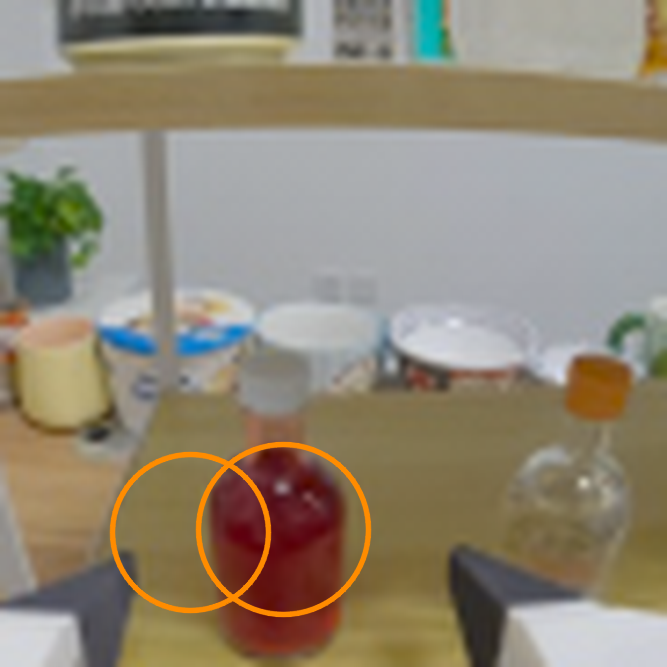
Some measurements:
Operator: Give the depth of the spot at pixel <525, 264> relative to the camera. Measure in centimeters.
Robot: 203.3 centimeters.
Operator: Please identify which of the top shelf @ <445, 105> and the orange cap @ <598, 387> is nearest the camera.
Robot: The top shelf.
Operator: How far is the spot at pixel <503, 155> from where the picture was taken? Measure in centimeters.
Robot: 188.9 centimeters.
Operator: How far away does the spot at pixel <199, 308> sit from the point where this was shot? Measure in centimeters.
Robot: 58.9 centimeters.
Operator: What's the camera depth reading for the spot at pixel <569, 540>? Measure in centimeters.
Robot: 15.8 centimeters.
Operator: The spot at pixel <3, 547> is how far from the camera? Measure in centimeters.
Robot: 13.4 centimeters.
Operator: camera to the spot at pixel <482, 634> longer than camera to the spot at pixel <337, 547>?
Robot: No.
